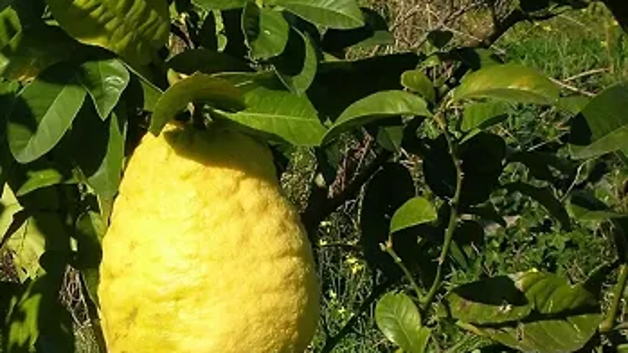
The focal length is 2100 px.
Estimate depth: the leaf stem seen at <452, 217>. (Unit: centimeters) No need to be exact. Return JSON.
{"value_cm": 104}
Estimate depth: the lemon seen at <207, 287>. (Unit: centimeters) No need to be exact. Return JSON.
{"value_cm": 95}
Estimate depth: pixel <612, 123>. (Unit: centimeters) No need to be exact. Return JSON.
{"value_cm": 96}
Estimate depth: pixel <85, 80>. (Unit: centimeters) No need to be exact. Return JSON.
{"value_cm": 95}
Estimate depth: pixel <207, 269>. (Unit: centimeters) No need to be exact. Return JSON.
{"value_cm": 94}
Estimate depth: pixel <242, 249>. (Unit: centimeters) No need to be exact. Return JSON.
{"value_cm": 95}
